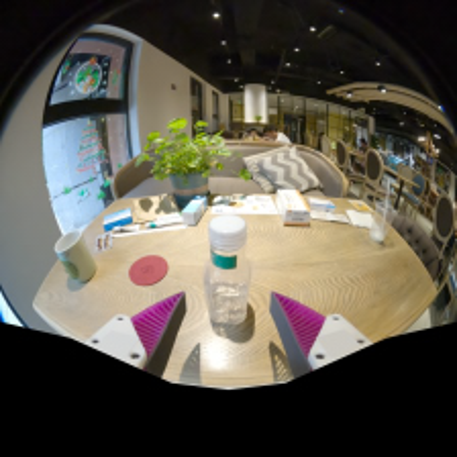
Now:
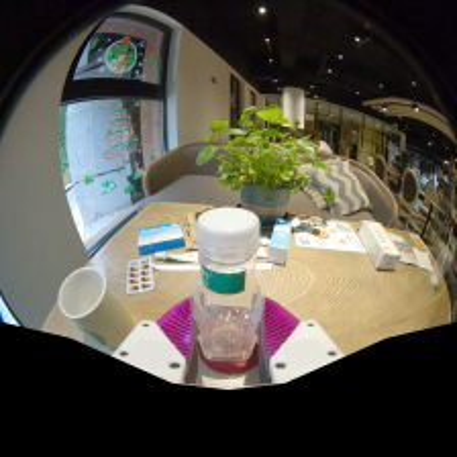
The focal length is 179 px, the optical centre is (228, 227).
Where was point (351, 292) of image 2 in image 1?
[248, 240]
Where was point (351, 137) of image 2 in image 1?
[319, 127]
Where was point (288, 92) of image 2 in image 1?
[249, 89]
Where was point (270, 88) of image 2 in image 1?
[233, 87]
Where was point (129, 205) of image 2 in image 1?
[102, 209]
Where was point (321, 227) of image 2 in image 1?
[239, 200]
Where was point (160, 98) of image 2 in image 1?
[123, 111]
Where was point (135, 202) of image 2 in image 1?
[107, 207]
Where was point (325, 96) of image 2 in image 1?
[288, 89]
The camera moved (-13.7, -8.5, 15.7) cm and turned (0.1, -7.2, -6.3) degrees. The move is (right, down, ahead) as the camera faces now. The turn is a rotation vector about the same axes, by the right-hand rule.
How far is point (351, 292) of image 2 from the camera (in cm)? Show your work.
In image 1: (248, 240)
Lens distortion: too large to triangulate
Estimated depth ≈ 26.2 cm
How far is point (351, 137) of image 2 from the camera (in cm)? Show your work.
In image 1: (319, 127)
Lens distortion: too large to triangulate
Estimated depth ≈ 429.8 cm
